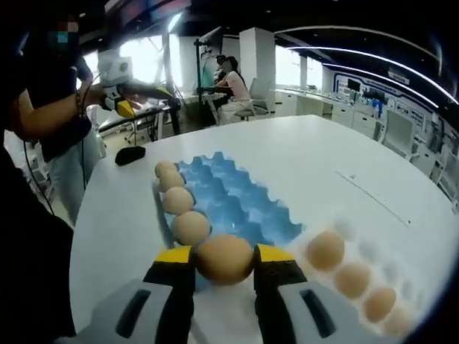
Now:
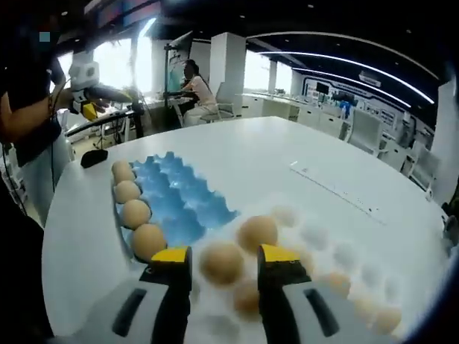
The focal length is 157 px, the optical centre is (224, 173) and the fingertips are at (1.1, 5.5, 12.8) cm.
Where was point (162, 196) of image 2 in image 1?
[218, 205]
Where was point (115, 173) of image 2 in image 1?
[161, 177]
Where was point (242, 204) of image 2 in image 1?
[304, 215]
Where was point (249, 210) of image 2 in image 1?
[314, 224]
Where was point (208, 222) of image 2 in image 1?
[274, 236]
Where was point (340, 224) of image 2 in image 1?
[384, 235]
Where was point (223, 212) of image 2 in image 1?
[287, 224]
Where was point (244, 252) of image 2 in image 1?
[313, 268]
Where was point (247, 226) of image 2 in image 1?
[319, 243]
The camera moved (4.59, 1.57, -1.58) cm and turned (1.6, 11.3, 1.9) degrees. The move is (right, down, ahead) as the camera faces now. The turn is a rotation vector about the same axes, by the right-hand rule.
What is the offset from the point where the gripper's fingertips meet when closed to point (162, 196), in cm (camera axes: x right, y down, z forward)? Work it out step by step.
Same point in image 1: (218, 205)
Lens distortion: too large to triangulate
Depth ~ 21.8 cm
Right of the camera ~ -9.3 cm
Down from the camera ~ 3.5 cm
Offset = (right, down, depth) - fingertips = (-9.3, 3.5, 21.8) - (1.1, 5.5, 12.8) = (-10.4, -2.0, 9.0) cm
Between the fingers? no
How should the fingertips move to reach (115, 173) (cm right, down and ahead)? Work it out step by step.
Same point in image 1: (161, 177)
Lens distortion: significant, but it mostly cancels in the depth
Without the rotation = (161, 177) rotated by (-1.6, -11.3, -1.9) degrees = (122, 185)
Shift in y = 185 - 173 = 12 px
Pixels from centre = 185 - 173 = 12 px
Depth = (focal length * move down - pixels from centre * move ahead) / shift = (157 * 1.57 - 12 * (-1.58)) / 12 = (246.49 - (-18.96)) / 12 = 265.45 / 12 = 22.1 cm
Right of the camera ~ -18.6 cm
Down from the camera ~ 0.1 cm
Offset = (right, down, depth) - fingertips = (-18.6, 0.1, 22.1) - (1.1, 5.5, 12.8) = (-19.7, -5.4, 9.3) cm
Between the fingers? no
